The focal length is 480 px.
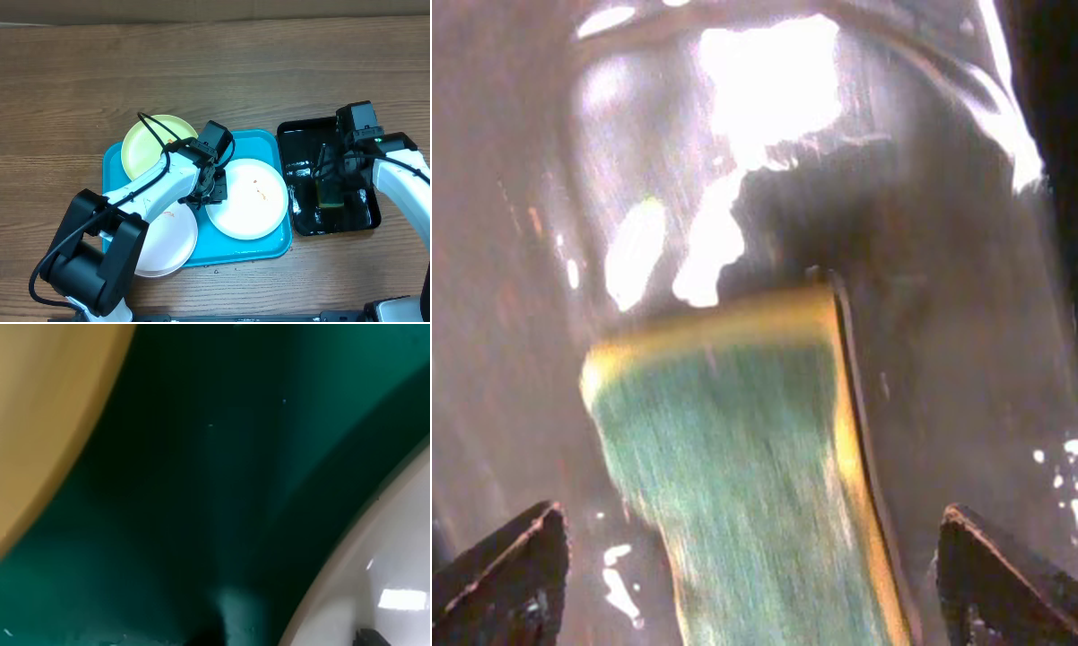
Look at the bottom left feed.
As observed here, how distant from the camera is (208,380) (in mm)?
74

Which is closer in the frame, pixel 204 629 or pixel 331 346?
pixel 331 346

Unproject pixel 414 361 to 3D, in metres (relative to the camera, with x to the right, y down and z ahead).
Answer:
(0.031, -0.019, 0.070)

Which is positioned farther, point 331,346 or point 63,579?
point 63,579

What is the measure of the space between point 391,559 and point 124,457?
0.163ft

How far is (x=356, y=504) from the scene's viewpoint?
0.267 ft

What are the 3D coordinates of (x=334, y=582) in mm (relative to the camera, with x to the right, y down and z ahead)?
(22, 18, 84)

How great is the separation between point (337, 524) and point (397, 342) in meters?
0.033

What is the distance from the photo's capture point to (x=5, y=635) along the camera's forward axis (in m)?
0.097

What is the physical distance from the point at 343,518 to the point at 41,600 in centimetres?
5.8

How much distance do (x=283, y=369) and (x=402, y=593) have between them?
0.047 meters

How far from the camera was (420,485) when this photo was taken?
3.03 inches

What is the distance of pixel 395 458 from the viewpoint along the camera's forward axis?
0.255ft

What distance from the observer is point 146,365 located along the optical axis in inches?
2.92

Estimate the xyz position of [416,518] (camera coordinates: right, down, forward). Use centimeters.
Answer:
(3.5, 0.6, 7.9)

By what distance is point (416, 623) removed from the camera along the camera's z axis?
0.086 m

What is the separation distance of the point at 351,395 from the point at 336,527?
0.024 m

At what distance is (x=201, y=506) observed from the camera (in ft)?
0.272

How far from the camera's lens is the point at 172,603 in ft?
0.298

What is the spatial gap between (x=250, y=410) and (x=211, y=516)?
20mm
